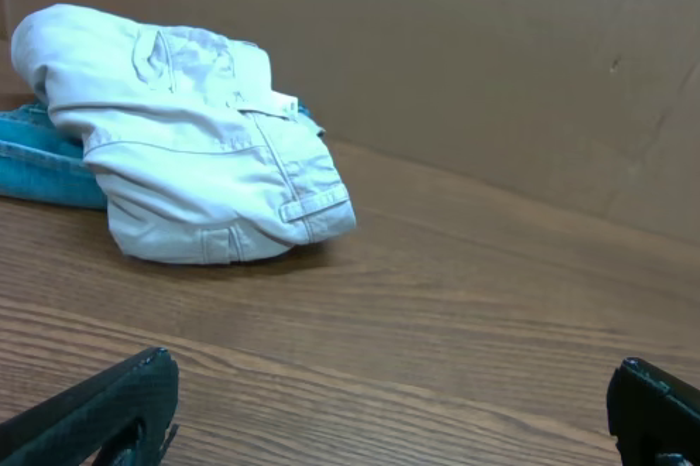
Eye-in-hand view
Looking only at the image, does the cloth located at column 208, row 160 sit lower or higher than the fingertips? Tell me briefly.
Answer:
In the image, the cloth located at column 208, row 160 appears higher than the fingertips.
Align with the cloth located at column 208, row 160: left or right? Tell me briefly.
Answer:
Left, as far as I can tell.
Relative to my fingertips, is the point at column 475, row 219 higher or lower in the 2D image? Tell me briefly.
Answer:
The point at column 475, row 219 is higher in the 2D image.
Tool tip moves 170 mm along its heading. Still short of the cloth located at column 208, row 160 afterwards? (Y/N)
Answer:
Y
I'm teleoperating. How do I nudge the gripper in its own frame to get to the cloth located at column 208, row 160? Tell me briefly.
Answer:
Go 131 mm left, 34 mm down and 230 mm forward.
